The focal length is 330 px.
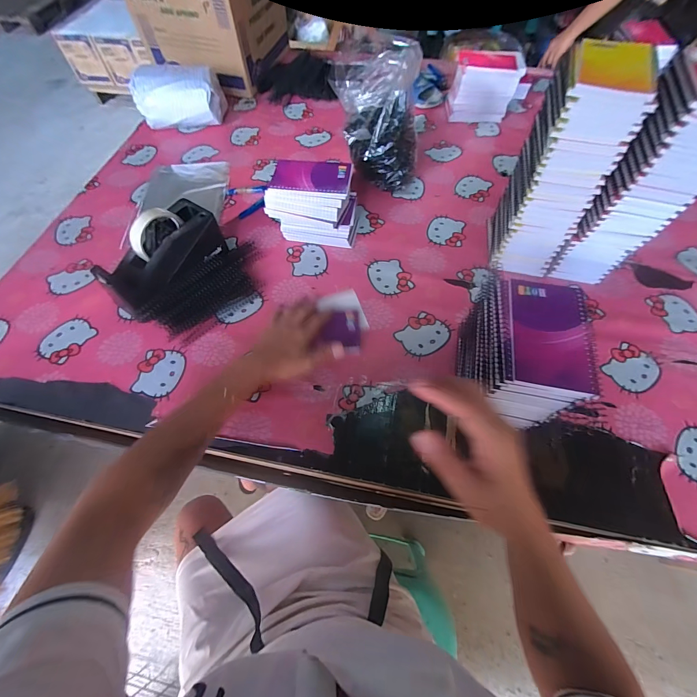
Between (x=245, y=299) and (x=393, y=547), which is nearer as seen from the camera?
(x=245, y=299)

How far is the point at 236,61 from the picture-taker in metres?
0.855

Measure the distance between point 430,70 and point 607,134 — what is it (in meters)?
0.828

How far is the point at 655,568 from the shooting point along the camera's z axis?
1.100 metres

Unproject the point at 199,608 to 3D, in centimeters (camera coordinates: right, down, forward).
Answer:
(-23.3, 40.5, 51.6)

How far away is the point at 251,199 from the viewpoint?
0.714 meters

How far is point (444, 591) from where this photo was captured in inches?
43.70

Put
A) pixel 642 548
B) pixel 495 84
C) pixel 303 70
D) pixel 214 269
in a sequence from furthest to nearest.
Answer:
pixel 303 70 → pixel 495 84 → pixel 214 269 → pixel 642 548

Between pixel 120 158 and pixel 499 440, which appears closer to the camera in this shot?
pixel 499 440

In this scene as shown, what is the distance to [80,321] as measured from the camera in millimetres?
563

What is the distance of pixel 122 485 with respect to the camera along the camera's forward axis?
30.4 centimetres

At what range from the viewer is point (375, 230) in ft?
2.183

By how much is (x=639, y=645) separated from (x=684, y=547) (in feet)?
3.519

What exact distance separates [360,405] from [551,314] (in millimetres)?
266

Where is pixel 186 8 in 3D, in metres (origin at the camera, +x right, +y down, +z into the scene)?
(-0.391, -0.822, 0.802)

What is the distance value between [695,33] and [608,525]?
1.986 meters

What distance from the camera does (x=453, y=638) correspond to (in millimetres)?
586

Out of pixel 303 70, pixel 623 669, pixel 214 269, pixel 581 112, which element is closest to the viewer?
pixel 623 669

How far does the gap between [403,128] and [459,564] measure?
50.34 inches

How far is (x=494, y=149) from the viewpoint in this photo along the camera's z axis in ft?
2.645

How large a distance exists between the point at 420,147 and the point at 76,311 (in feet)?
2.640

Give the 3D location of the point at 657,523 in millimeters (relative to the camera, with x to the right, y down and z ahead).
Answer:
(384, 218, 412)

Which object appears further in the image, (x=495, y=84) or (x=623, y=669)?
(x=495, y=84)
